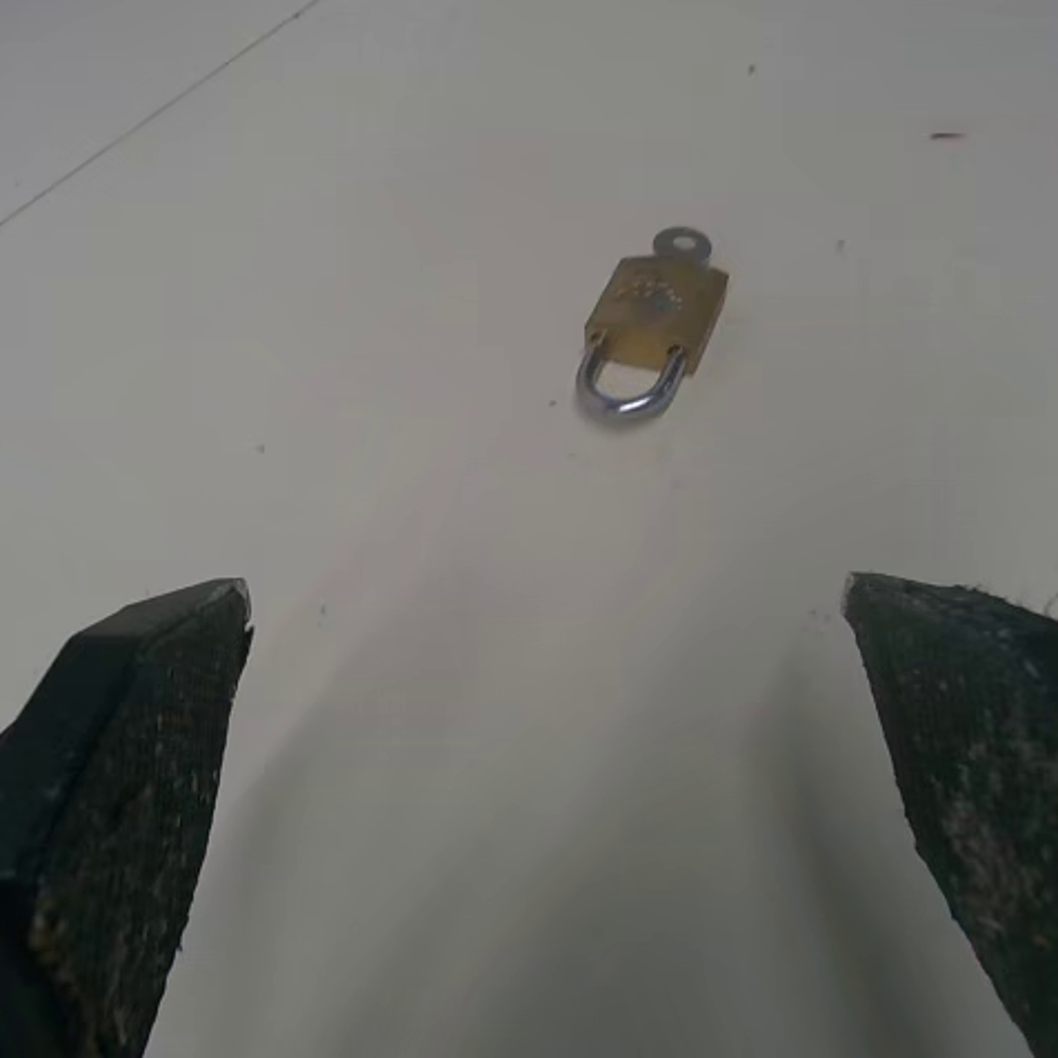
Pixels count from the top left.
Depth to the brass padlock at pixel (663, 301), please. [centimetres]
17.3 cm
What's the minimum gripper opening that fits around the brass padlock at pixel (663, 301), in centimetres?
2.3 cm
